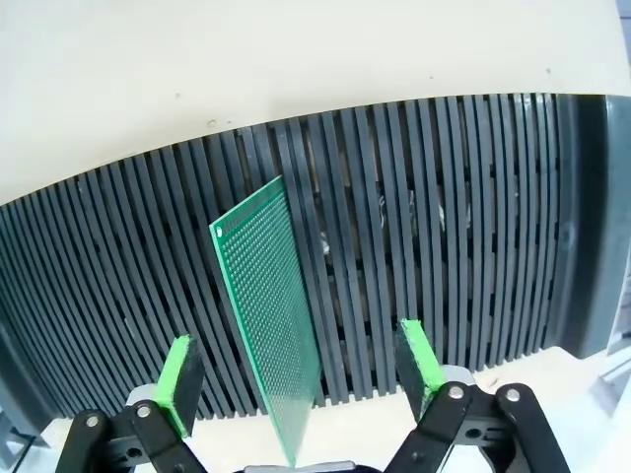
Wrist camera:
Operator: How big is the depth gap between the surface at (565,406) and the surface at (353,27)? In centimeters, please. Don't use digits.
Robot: Twelve centimetres.
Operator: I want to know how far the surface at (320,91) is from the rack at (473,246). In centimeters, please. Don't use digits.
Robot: Twelve centimetres.
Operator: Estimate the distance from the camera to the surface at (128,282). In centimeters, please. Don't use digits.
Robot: Nineteen centimetres.
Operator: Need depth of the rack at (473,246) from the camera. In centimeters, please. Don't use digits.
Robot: Nineteen centimetres.
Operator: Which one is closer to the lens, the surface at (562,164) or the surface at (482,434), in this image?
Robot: The surface at (482,434).
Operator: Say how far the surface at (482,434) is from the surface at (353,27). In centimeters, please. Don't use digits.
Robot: Nineteen centimetres.
